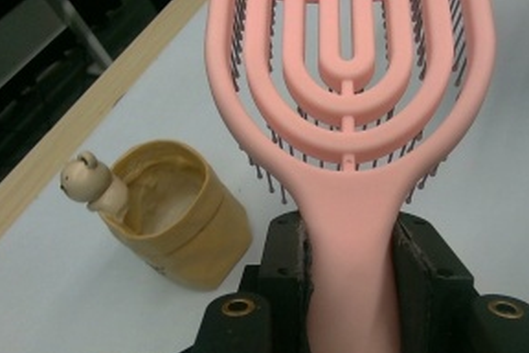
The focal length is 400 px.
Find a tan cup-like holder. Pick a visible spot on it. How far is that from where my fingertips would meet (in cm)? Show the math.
Where the fingertips would meet: at (346, 245), depth ≈ 11.4 cm
Tan cup-like holder: at (184, 228), depth ≈ 22.1 cm
Ahead = object depth - fingertip depth = 22.1 - 11.4 = 10.7 cm
Right of the fingertips ≈ -8.1 cm
Down from the fingertips ≈ -0.2 cm
Straight-line distance = √(ahead² + right² + down²) = √(10.7² + (-8.1)² + (-0.2)²) = 13.4 cm
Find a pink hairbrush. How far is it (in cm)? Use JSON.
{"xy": [346, 149], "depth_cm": 8.8}
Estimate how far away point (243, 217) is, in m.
0.273
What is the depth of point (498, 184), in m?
0.273
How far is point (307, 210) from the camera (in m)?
0.085
